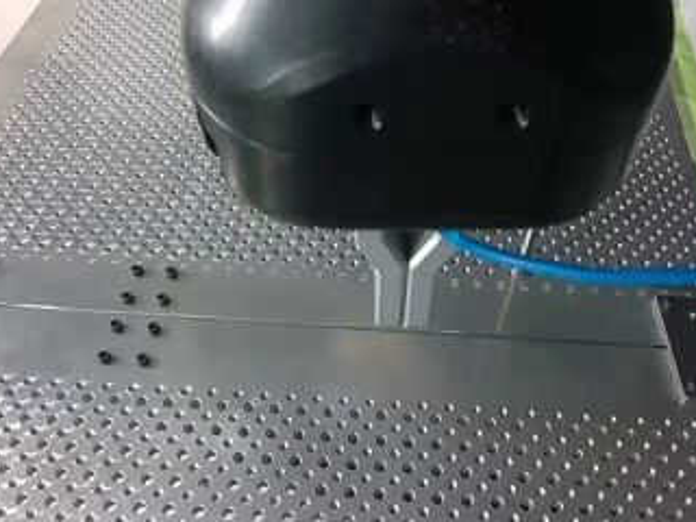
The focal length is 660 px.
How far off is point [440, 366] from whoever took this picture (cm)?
51.8 cm
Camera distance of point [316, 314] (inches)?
21.7 in
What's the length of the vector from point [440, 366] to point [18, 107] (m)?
0.545 m
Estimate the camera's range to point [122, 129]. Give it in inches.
28.1 in
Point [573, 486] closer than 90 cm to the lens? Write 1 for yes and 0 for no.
1
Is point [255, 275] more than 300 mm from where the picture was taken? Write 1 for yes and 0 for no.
1
